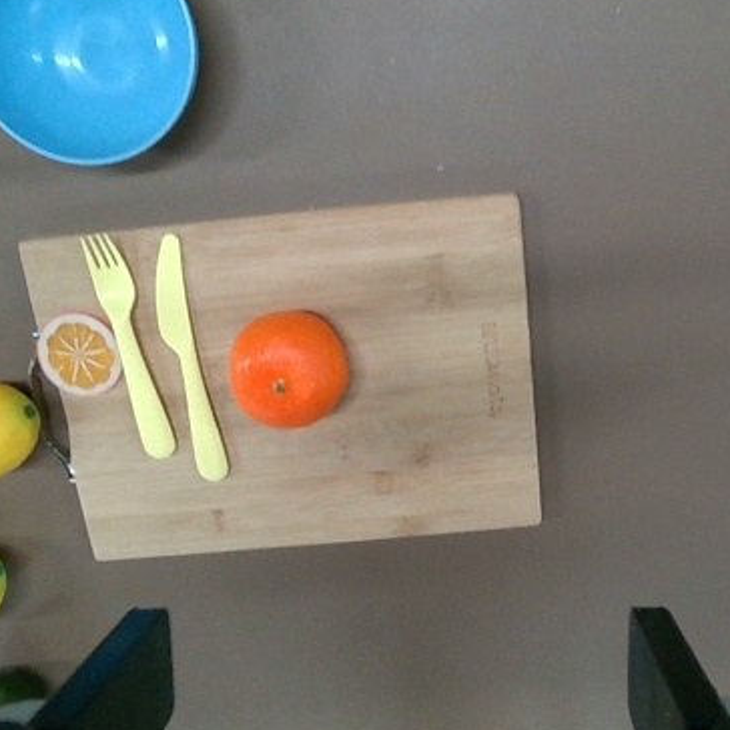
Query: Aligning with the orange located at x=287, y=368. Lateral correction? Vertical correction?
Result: Left: 3.5 in / up: 0.5 in
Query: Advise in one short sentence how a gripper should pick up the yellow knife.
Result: Grip it gently around the middle of its handle and lift it straight up.
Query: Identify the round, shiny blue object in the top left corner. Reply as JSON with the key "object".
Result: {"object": "bowl"}
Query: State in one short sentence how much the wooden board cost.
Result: I can't tell the board's price from a photo.
